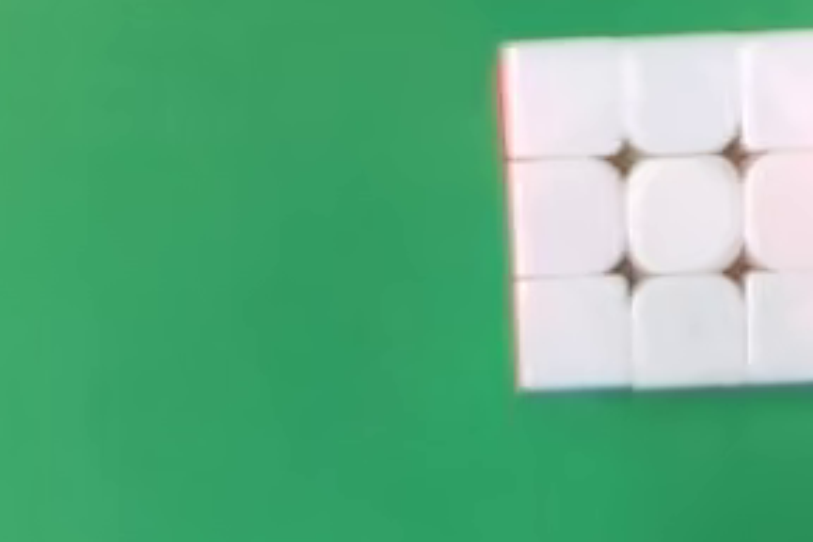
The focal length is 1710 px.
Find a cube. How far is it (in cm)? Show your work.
Pixel: (681, 207)
Edge pixels: (678, 38), (691, 385)
Apparent span = √((691 - 678)² + (385 - 38)²) = 347 px
True span ≈ 5.6 cm
Depth = focal length · true span / apparent span = 1710 · 5.6 / 347 = 27.6 cm
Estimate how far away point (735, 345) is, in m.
0.28
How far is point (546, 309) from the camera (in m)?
0.28
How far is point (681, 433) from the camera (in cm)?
33.9
